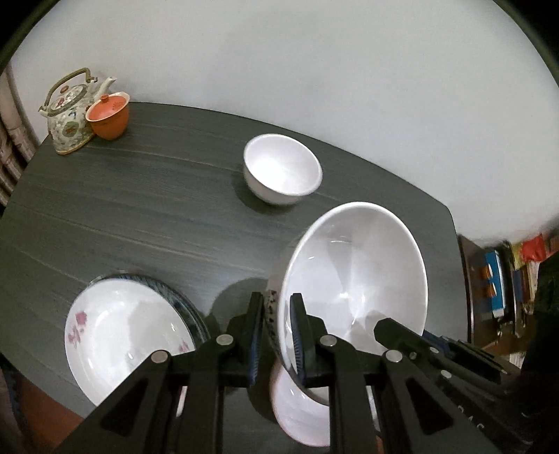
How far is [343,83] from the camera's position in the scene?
0.275 metres

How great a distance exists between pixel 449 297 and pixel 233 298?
0.475m

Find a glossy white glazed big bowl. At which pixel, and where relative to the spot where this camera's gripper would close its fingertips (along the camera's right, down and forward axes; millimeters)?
(363, 272), offset (68, -9, 23)

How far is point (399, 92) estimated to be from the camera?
0.855 ft

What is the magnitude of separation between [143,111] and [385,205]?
51.3 cm

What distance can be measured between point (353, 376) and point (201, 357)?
0.052 m

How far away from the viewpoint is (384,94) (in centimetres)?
27.4

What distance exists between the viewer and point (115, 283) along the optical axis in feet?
0.607

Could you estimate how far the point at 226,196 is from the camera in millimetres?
287

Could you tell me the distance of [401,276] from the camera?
5.54 inches

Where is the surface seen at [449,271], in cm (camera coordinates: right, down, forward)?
(42.9, 7.9, 39.6)

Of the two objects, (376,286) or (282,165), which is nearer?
(376,286)

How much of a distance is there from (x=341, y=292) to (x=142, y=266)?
219 mm

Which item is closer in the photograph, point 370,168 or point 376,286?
point 376,286

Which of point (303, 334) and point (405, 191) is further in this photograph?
point (405, 191)

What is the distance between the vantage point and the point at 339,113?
0.331m

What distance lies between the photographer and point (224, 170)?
302mm

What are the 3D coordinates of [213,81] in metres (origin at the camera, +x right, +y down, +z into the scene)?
(-0.106, -0.274, 0.287)
